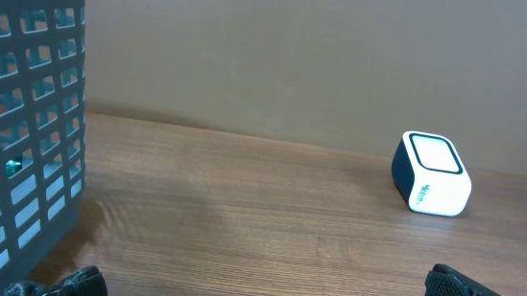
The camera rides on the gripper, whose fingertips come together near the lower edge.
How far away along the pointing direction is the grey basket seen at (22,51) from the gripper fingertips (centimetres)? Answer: 15.1 cm.
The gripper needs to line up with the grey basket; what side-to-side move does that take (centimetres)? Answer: 16.4 cm to the left.
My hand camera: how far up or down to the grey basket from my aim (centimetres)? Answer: 5.5 cm up.
